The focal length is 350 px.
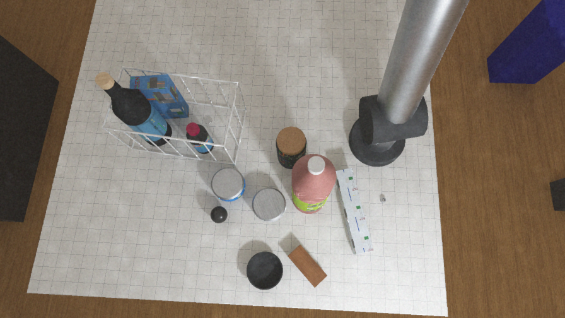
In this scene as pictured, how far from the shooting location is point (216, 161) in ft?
3.079

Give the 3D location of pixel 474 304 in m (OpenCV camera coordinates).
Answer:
(0.853, 0.645, 1.576)

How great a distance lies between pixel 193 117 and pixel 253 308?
99.8 centimetres

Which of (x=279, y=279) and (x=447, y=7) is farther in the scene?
(x=279, y=279)

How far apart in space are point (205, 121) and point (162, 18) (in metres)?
0.376

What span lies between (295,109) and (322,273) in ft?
1.444

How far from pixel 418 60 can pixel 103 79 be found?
1.914 feet

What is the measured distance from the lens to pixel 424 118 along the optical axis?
749mm

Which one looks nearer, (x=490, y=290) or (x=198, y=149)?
(x=198, y=149)

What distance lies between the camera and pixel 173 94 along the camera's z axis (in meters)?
0.864

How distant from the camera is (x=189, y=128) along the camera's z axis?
84.9 centimetres

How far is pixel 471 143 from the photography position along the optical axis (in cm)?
178.9

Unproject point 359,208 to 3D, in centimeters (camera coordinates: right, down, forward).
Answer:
(18.9, 12.1, 86.9)

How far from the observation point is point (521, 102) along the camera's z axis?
1.845 m

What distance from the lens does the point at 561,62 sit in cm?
167.3

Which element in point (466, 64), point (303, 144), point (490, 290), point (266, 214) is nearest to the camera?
point (303, 144)

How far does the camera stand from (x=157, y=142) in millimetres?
944
